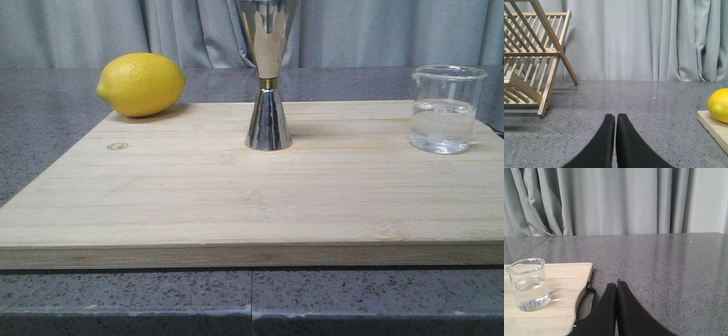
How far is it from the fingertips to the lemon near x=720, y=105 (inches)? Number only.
10.7

